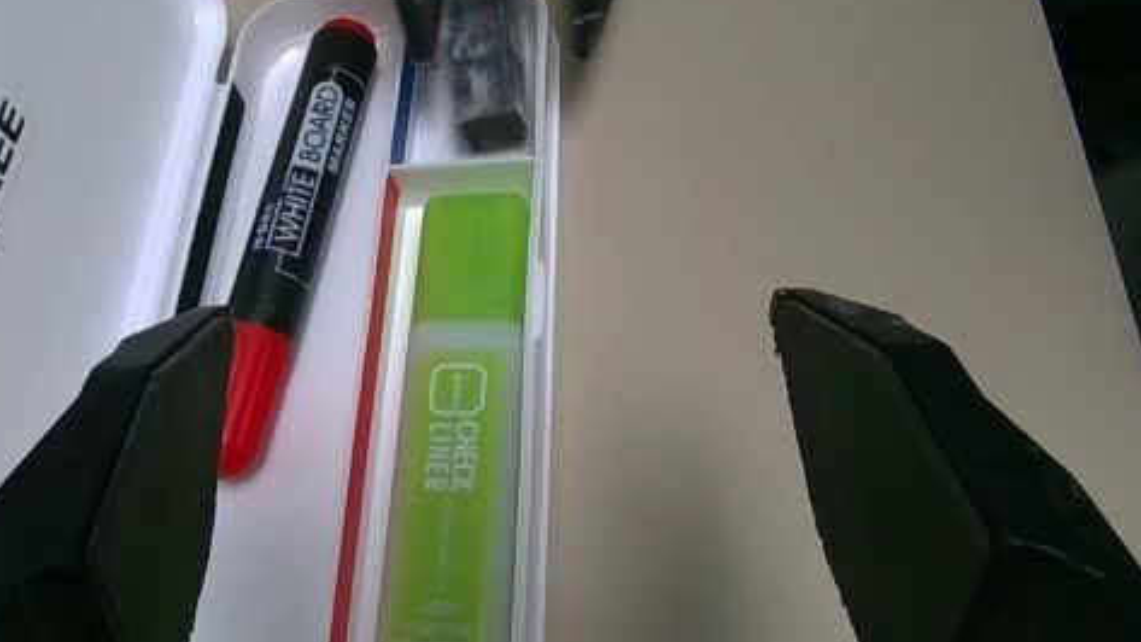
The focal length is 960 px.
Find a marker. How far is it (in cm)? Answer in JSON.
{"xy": [288, 240], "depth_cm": 22.1}
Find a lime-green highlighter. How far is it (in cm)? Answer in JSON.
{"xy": [447, 585], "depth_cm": 17.9}
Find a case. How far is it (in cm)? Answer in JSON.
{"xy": [3, 59], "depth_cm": 20.1}
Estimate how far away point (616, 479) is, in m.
0.195
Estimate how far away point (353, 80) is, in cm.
24.3
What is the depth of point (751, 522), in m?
0.185
